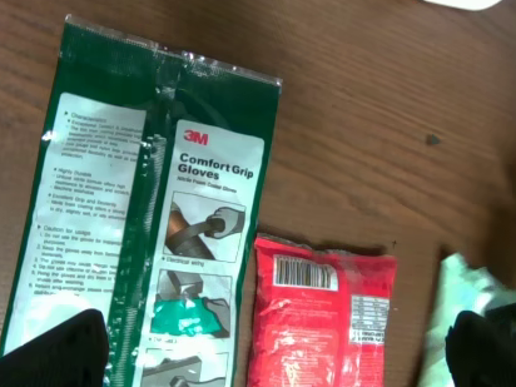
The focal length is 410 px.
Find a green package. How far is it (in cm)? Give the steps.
Pixel: (159, 128)
Edges: (30, 203), (249, 246)
Size in the image = √((249 - 30)² + (246 - 203)²) = 223 px
Real size ≈ 13.2 cm
Distance = focal length · real size / size in the image = 410 · 13.2 / 223 = 24.3 cm
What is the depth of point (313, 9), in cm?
32.0
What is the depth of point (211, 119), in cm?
26.7
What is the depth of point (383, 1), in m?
0.35
